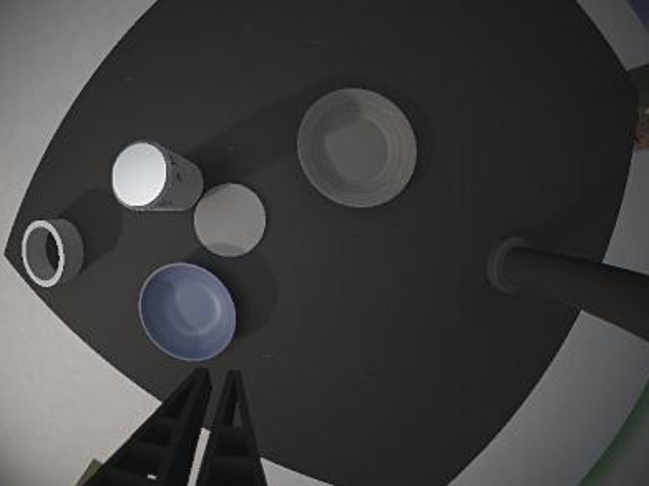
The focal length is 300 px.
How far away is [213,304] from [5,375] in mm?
1962

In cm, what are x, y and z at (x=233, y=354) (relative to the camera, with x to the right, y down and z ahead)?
(-12.3, 15.3, 38.1)

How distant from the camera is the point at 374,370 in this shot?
41.3 centimetres

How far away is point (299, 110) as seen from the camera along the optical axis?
363mm

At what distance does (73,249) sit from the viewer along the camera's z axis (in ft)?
1.025

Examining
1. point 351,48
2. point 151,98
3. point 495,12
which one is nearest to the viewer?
point 151,98

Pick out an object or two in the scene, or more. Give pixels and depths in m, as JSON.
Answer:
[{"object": "plate", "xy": [357, 148], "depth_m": 0.374}, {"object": "bowl", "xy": [186, 312], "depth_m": 0.363}, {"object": "coaster", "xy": [229, 219], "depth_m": 0.360}, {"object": "can", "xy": [155, 178], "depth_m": 0.233}]

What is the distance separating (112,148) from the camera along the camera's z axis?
0.329 meters

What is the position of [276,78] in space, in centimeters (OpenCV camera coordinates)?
(-6.1, -21.7, 35.4)

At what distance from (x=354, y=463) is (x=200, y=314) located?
1.219ft

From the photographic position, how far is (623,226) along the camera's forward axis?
4.650ft

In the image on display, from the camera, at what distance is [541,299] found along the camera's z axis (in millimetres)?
452

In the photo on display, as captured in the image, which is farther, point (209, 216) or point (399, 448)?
point (399, 448)

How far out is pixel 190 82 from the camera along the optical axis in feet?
1.106

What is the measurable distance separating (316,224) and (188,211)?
0.165 m

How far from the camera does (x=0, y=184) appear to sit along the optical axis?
0.858m

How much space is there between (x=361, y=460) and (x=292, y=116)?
0.557 m
